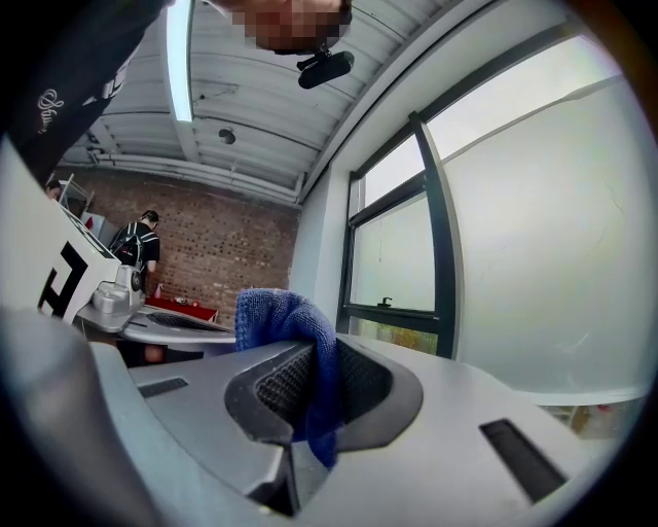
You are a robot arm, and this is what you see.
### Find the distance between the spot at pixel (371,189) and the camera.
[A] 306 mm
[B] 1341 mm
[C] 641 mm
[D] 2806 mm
B

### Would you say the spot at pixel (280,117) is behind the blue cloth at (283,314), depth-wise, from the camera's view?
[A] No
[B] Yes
B

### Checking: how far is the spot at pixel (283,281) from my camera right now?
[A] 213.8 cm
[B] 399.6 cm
A

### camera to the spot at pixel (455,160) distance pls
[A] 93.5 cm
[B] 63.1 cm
B

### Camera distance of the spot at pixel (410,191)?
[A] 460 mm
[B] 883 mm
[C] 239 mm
B

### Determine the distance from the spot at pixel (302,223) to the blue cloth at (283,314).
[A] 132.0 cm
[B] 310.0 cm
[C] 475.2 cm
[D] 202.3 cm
D

